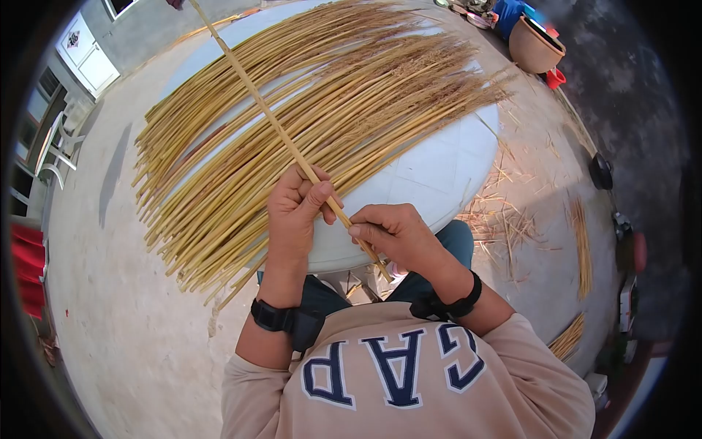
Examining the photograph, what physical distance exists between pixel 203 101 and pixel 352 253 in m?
0.418

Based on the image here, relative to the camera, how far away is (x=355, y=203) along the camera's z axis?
0.334 metres

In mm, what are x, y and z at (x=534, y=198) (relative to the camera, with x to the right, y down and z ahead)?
(1231, -123, 1145)

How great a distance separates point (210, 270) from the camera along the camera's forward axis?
0.280 metres

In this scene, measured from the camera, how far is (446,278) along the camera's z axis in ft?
0.793

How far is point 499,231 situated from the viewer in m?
1.068

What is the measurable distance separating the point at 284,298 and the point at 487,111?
0.522 metres

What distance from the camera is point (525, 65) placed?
5.315 feet

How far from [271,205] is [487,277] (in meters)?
1.169

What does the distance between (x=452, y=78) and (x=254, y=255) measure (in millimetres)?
518

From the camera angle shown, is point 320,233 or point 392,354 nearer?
point 392,354

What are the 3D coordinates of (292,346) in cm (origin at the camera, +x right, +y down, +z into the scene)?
(-8.1, 17.4, 25.7)

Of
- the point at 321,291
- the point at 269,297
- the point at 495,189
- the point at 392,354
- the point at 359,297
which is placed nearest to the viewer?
the point at 392,354

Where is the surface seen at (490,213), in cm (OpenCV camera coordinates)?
(76.4, -1.7, 107.8)

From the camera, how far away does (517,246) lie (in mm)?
1042

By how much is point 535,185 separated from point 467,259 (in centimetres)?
120.9

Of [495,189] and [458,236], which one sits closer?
[458,236]

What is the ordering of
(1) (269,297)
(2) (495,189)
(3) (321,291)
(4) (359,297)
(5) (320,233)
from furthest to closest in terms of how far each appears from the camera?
(2) (495,189) > (4) (359,297) > (3) (321,291) > (5) (320,233) > (1) (269,297)

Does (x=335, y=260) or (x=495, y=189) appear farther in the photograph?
(x=495, y=189)

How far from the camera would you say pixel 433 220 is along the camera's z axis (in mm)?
322

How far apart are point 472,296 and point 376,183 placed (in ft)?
0.713

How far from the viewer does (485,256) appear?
1034mm

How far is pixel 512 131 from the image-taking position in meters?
1.278
